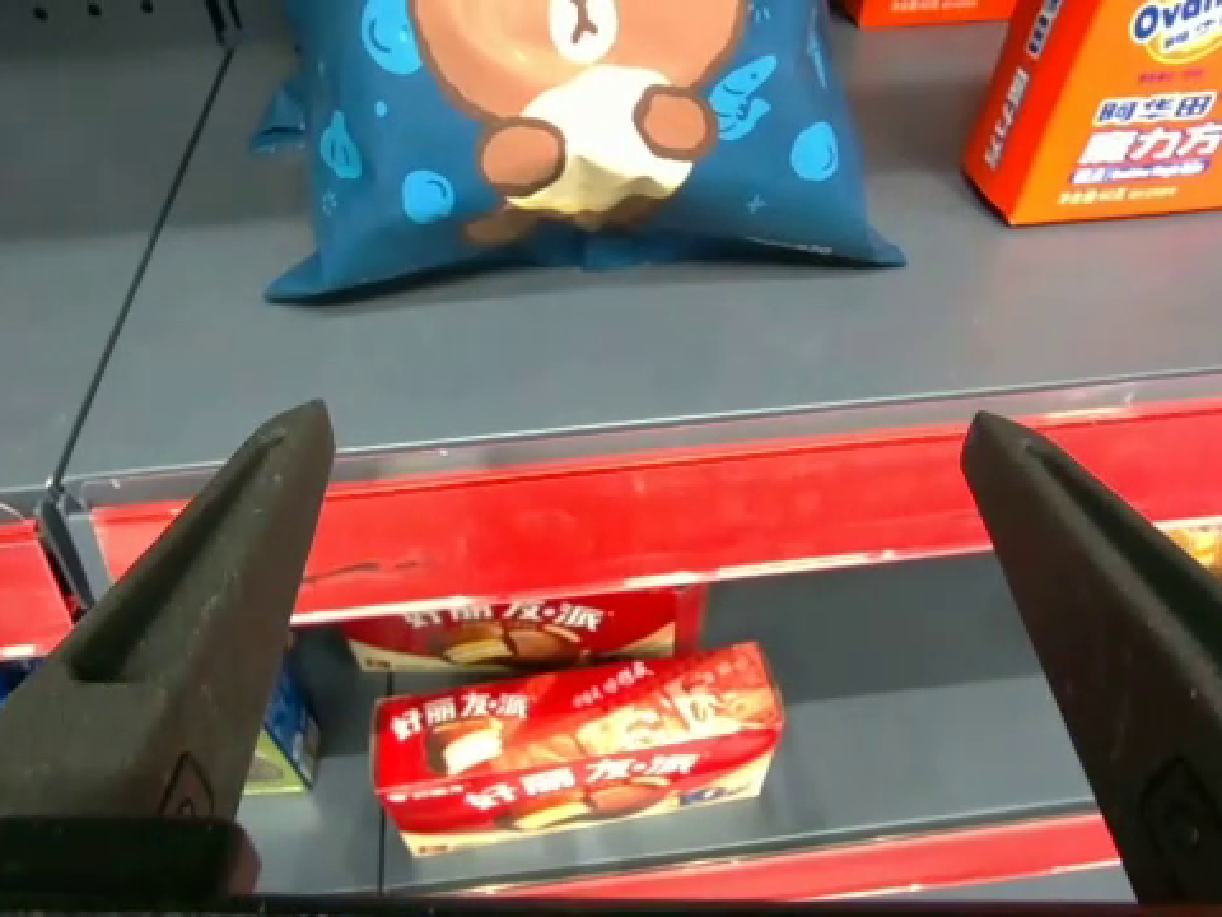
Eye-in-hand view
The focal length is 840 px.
Prompt: how long the red box at <576, 739> is?
Response: 0.234 m.

Prompt: How far apart are the orange box at <1210, 103> and the red box at <576, 739> in real space, point to point?
Response: 0.400 m.

